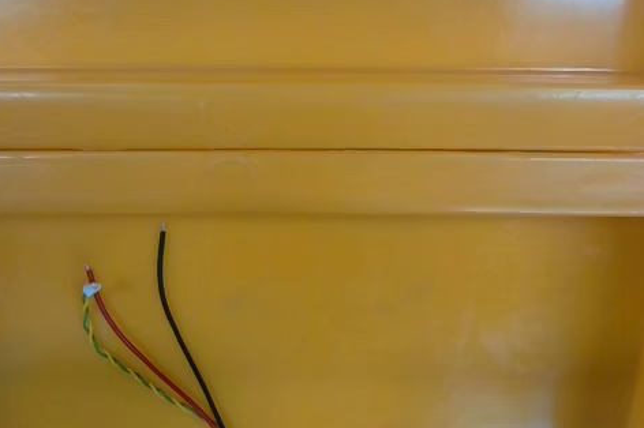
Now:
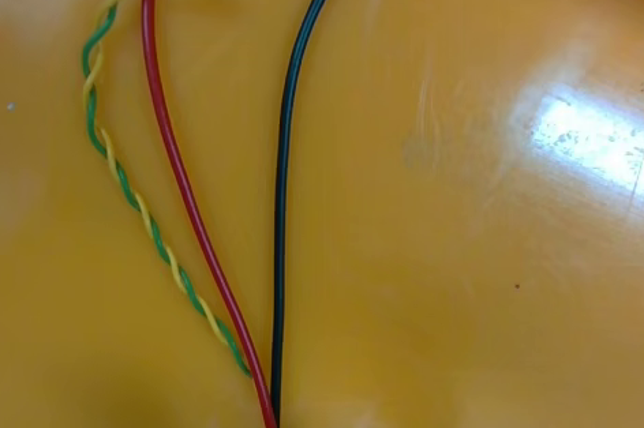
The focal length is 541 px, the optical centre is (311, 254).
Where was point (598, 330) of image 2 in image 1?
[351, 345]
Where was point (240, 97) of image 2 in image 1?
[149, 316]
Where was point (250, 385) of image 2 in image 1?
[210, 425]
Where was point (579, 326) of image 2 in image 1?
[341, 347]
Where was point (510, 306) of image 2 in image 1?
[304, 350]
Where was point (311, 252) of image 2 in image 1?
[207, 362]
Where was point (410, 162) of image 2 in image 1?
[228, 312]
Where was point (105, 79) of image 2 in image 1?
[95, 330]
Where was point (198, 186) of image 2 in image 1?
[149, 355]
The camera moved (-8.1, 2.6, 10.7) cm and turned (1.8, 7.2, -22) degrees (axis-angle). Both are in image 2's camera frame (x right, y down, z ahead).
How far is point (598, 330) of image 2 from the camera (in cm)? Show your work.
Same point in image 1: (351, 345)
Lens distortion: small
With the camera's turn undone = (351, 345) rotated by (-1.8, -7.2, 22) degrees = (244, 358)
Shift in x = 244 - 598 = -354 px
Pixels from centre = 244 - 311 = -67 px
Depth = (focal length × move right - pixels from centre × move ahead) / shift = (541 × (-8.1) - (-67) × 10.7) / (-354) = (-4382.1 - (-716.9)) / (-354) = -3665.2 / (-354) = 10.4 cm
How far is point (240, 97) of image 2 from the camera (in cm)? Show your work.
Same point in image 1: (149, 316)
Lens distortion: small
With the camera's turn undone = (149, 316) rotated by (-1.8, -7.2, 22) degrees = (57, 254)
Shift in x = 57 - 240 = -183 px
Pixels from centre = 57 - 311 = -254 px
Depth = (focal length × move right - pixels from centre × move ahead) / shift = (541 × (-8.1) - (-254) × 10.7) / (-183) = (-4382.1 - (-2717.8)) / (-183) = -1664.3 / (-183) = 9.1 cm
